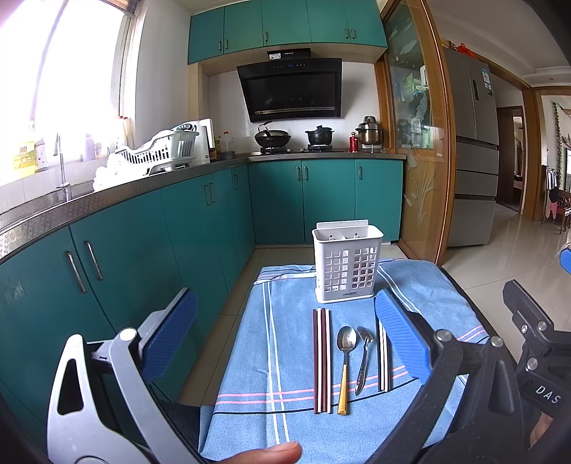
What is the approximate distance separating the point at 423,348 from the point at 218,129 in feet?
7.842

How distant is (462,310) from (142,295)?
852 mm

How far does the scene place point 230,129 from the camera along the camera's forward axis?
2.059 metres

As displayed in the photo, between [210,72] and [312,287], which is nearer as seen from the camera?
[312,287]

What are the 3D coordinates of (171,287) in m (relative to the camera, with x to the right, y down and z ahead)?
(-0.408, 0.217, 0.686)

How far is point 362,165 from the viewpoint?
5.273ft

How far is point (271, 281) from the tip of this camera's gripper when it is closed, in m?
0.453

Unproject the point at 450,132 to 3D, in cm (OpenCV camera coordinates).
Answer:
(93.6, -53.8, 90.2)

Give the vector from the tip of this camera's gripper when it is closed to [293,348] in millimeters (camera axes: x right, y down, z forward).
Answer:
(14, 188, 227)

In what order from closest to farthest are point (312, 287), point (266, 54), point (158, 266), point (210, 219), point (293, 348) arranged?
1. point (293, 348)
2. point (312, 287)
3. point (158, 266)
4. point (210, 219)
5. point (266, 54)

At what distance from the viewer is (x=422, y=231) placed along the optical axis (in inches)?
53.75

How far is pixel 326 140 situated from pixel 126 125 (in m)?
1.559

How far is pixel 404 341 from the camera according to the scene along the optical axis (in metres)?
0.081

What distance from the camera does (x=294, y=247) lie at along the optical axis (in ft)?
6.197

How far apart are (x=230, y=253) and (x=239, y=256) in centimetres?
18.0

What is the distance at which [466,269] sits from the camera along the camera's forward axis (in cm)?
126.7

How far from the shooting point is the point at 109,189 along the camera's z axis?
401mm

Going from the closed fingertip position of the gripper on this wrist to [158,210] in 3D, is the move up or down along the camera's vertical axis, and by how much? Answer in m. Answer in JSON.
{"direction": "up", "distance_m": 0.090}

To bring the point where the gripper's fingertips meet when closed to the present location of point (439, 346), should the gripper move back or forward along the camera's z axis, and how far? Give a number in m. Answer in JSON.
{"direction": "back", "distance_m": 0.068}

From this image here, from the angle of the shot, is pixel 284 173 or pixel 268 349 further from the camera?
pixel 284 173

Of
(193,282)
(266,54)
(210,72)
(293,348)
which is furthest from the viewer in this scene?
(210,72)

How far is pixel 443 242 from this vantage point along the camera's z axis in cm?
114.8

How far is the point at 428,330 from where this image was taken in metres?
0.074

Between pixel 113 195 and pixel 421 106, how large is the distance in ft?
5.736

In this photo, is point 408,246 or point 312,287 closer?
point 312,287

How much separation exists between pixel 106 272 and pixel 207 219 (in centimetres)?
62.8

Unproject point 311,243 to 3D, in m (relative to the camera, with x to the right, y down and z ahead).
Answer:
(0.215, 0.147, 1.869)
